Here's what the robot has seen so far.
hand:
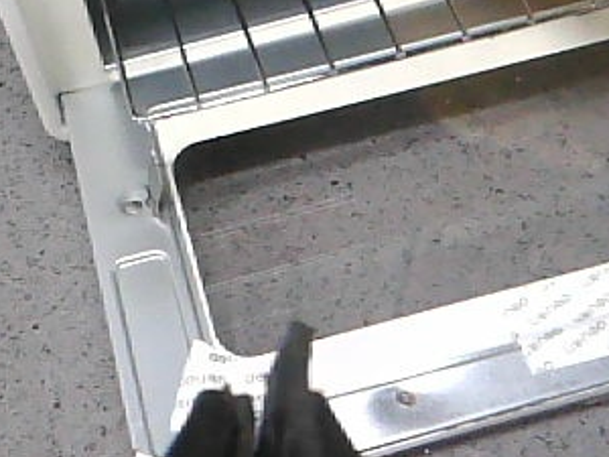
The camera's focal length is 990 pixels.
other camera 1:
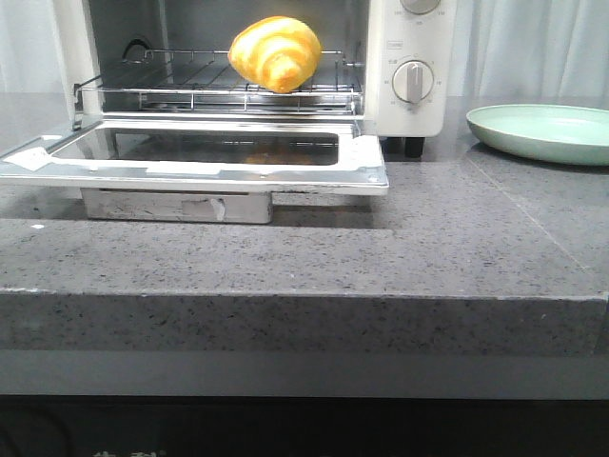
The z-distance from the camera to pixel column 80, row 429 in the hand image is 13 inches.
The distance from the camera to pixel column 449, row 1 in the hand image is 15 inches.
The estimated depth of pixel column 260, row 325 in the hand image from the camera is 14 inches.
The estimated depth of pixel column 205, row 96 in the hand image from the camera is 14 inches.
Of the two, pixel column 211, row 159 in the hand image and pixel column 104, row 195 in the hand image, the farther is pixel column 211, row 159 in the hand image.
